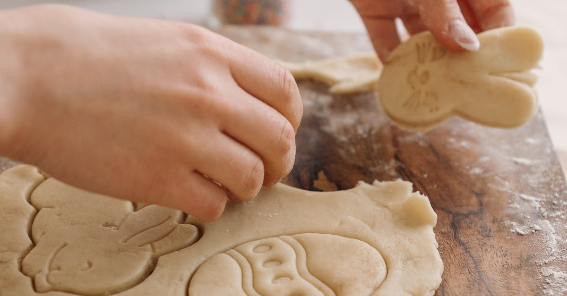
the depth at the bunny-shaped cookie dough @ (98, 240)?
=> 12.4 inches
